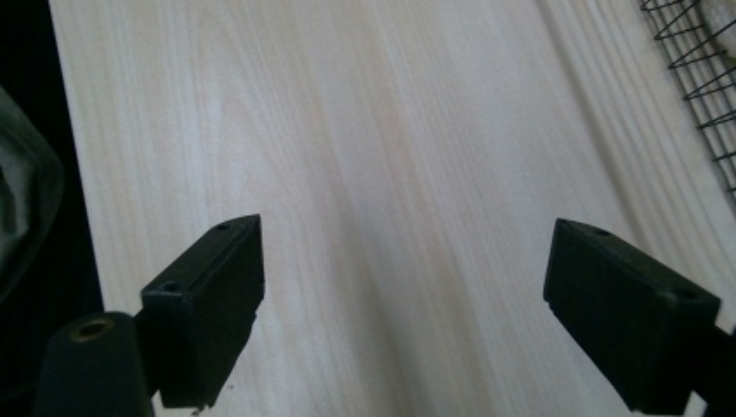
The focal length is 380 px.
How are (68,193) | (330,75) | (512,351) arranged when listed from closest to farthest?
(512,351) < (330,75) < (68,193)

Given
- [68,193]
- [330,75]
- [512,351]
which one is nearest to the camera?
[512,351]

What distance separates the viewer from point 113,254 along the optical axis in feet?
0.503

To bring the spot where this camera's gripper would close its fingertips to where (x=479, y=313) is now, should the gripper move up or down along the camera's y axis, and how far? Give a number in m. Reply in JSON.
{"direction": "down", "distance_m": 0.033}

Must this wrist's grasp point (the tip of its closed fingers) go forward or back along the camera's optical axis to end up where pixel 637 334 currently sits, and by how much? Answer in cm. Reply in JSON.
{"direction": "back", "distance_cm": 4.6}

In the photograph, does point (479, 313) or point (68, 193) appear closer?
point (479, 313)

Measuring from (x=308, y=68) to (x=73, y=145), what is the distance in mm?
207

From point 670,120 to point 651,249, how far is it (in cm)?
5.3

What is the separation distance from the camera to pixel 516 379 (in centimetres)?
13.8

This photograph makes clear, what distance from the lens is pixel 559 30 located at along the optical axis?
0.158 m

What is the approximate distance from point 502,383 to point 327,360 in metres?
0.065

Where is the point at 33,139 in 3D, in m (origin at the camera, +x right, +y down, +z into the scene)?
(-0.234, -0.048, 0.263)

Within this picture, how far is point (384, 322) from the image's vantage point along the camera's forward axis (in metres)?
0.143

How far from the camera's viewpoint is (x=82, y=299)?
242 millimetres

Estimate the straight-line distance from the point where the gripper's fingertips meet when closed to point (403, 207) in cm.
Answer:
3.8

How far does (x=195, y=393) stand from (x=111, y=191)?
12.6 centimetres

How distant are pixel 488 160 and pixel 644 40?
0.273 feet

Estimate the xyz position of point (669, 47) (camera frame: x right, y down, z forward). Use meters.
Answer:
(0.124, -0.066, 0.153)

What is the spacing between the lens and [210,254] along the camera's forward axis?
0.074 meters

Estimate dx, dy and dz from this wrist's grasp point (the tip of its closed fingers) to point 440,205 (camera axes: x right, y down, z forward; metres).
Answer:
(0.020, -0.007, 0.037)

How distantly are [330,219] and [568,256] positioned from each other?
0.293ft

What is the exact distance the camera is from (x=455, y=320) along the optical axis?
5.60 inches

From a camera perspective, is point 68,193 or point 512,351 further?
point 68,193

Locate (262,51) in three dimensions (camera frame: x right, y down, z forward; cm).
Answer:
(-4.5, -6.8, 16.3)

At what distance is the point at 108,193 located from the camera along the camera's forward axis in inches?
6.19

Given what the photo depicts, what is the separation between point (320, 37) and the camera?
0.163 metres

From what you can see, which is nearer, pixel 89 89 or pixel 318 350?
pixel 318 350
